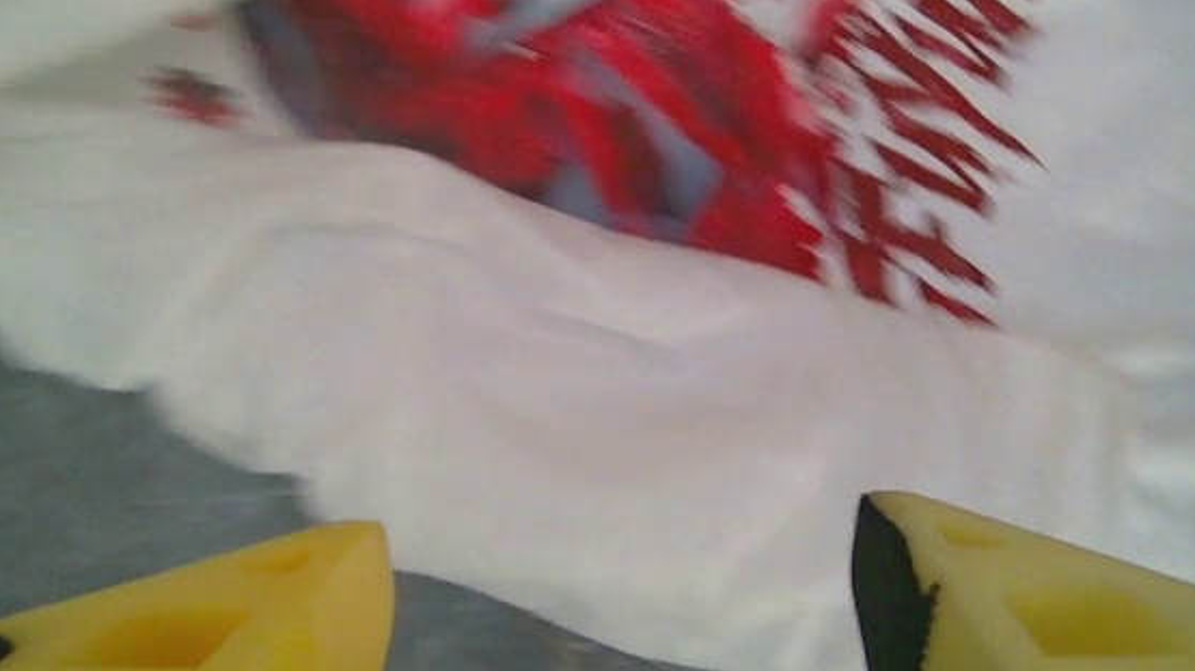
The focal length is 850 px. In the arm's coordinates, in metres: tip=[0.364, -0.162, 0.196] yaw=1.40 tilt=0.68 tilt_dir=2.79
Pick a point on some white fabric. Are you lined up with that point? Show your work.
White fabric: at (626, 436)
Where the gripper would land if lowered vertically: (544, 456)
Error right in the picture ≈ 0.026 m
Error up in the picture ≈ 0.007 m
Picture right, in the arm's axes = (cos(yaw), sin(yaw)) = (cos(1.40), sin(1.40)) = (0.170, 0.985)
Picture up, in the arm's axes = (-sin(yaw), cos(yaw)) = (-0.985, 0.170)
Move = error right · picture right + error up · picture up = 0.026 · (0.170, 0.985) + 0.007 · (-0.985, 0.170) = (-0.002, 0.027) m
Goal = tip + move = (0.364, -0.162) + (-0.002, 0.027) = (0.362, -0.135) m
Length of the move = √((-0.002)² + 0.027²) = 0.027 m
Lined up (within 0.02 m)? 0.027 ≥ 0.02, so no
